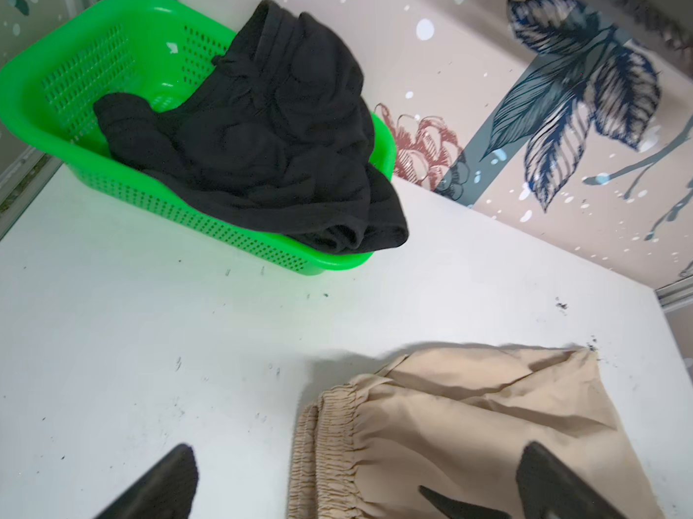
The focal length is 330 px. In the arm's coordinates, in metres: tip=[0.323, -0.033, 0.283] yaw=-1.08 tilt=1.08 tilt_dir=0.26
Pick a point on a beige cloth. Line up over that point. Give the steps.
Beige cloth: at (434, 423)
Spot straight below the gripper: (234, 486)
Gap right in the picture ≈ 0.190 m
Gap up in the picture ≈ 0.053 m
Picture right, in the arm's axes = (cos(yaw), sin(yaw)) = (cos(-1.08), sin(-1.08)) = (0.471, -0.882)
Picture up, in the arm's axes = (-sin(yaw), cos(yaw)) = (0.882, 0.471)
Move = gap right × picture right + gap up × picture up = 0.190 × (0.471, -0.882) + 0.053 × (0.882, 0.471) = (0.136, -0.143) m
New position = tip + move = (0.323, -0.033) + (0.136, -0.143) = (0.459, -0.176) m
Length of the move = √(0.136² + (-0.143)²) = 0.197 m
Lined up already (within 0.02 m)? 0.197 ≥ 0.02, so no
